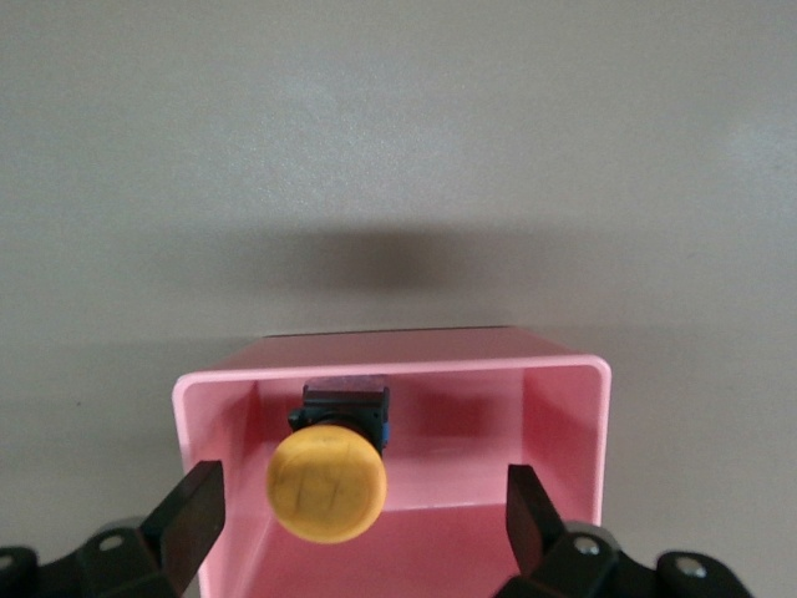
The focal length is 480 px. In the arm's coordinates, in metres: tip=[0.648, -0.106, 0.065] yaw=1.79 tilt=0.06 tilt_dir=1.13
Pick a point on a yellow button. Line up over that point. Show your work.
Yellow button: pixel (326, 482)
Going straight down, the gripper lands at: (369, 476)
Error right in the image ~ -0.013 m
Error up in the image ~ 0.006 m
Image right, in the arm's axes = (cos(yaw), sin(yaw)) = (cos(1.79), sin(1.79)) = (-0.217, 0.976)
Image up, in the arm's axes = (-sin(yaw), cos(yaw)) = (-0.976, -0.217)
Move = error right * image right + error up * image up = -0.013 * (-0.217, 0.976) + 0.006 * (-0.976, -0.217) = (-0.003, -0.014) m
New position = tip + move = (0.648, -0.106) + (-0.003, -0.014) = (0.645, -0.120) m
Length of the move = sqrt((-0.003)**2 + (-0.014)**2) = 0.014 m
Lined up before moving (within 0.02 m)? 0.014 < 0.02, so yes
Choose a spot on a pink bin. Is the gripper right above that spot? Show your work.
Pink bin: pixel (572, 411)
Going straight down, the gripper lands at: (369, 476)
Error right in the image ~ 0.078 m
Error up in the image ~ 0.013 m
Image right, in the arm's axes = (cos(yaw), sin(yaw)) = (cos(1.79), sin(1.79)) = (-0.217, 0.976)
Image up, in the arm's axes = (-sin(yaw), cos(yaw)) = (-0.976, -0.217)
Move = error right * image right + error up * image up = 0.078 * (-0.217, 0.976) + 0.013 * (-0.976, -0.217) = (-0.030, 0.073) m
New position = tip + move = (0.648, -0.106) + (-0.030, 0.073) = (0.618, -0.033) m
Length of the move = sqrt((-0.030)**2 + 0.073**2) = 0.079 m
Lined up (within 0.02 m)? 0.079 >= 0.02, so no
